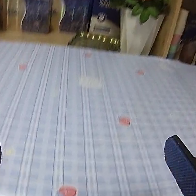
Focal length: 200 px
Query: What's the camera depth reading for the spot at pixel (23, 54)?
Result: Roughly 59.7 centimetres.
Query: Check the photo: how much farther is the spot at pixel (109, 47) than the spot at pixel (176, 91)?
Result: Roughly 26.6 centimetres.
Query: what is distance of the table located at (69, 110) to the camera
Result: Roughly 42.5 centimetres.
